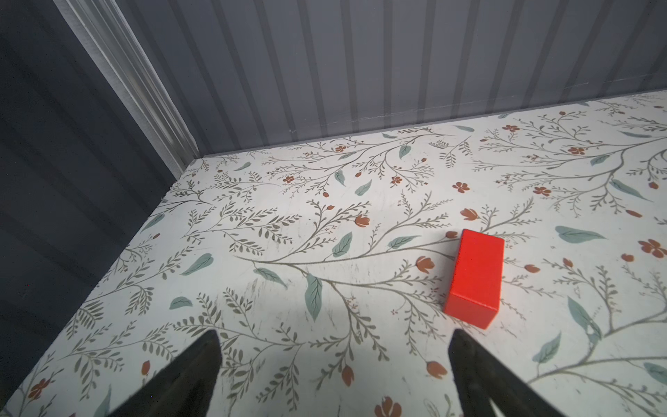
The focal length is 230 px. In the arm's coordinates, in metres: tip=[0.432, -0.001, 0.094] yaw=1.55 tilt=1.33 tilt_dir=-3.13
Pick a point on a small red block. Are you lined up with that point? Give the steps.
Small red block: pixel (473, 300)
Spot straight below the gripper: (351, 395)
Gap right in the image ≈ 0.083 m
Gap up in the image ≈ 0.038 m
Image right, in the arm's axes = (cos(yaw), sin(yaw)) = (cos(1.55), sin(1.55)) = (0.021, 1.000)
Image up, in the arm's axes = (-sin(yaw), cos(yaw)) = (-1.000, 0.021)
Move = gap right × image right + gap up × image up = 0.083 × (0.021, 1.000) + 0.038 × (-1.000, 0.021) = (-0.036, 0.084) m
Goal = tip + move = (0.432, -0.001) + (-0.036, 0.084) = (0.396, 0.083) m
Distance to move = √((-0.036)² + 0.084²) = 0.091 m
Lined up (within 0.02 m)? 0.091 ≥ 0.02, so no
